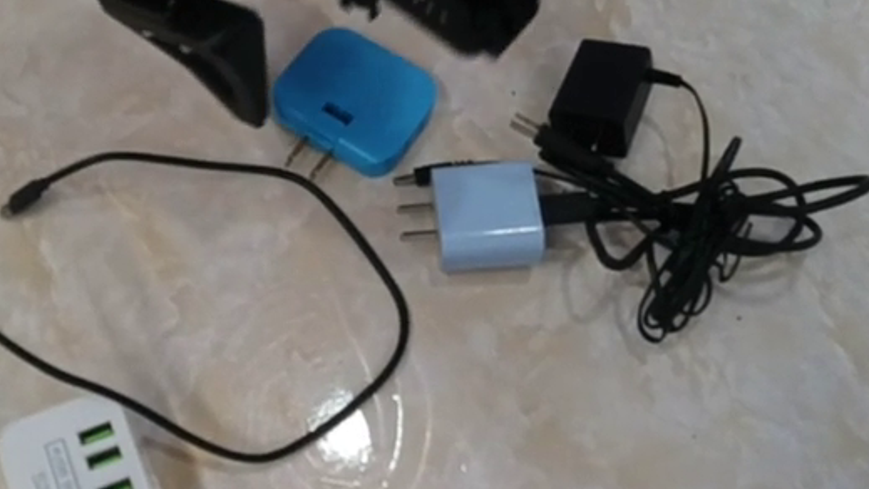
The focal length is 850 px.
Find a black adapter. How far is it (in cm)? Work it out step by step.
Location: (603, 97)
Edges: (565, 79), (643, 108)
Size in the image = √((643 − 565)² + (108 − 79)²) = 83 px
Actual size ≈ 3.8 cm
Distance from the camera = focal length × actual size ÷ size in the image = 850 × 3.8 ÷ 83 = 38.9 cm
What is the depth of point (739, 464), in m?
0.334
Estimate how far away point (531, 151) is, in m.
0.389
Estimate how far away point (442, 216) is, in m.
0.343
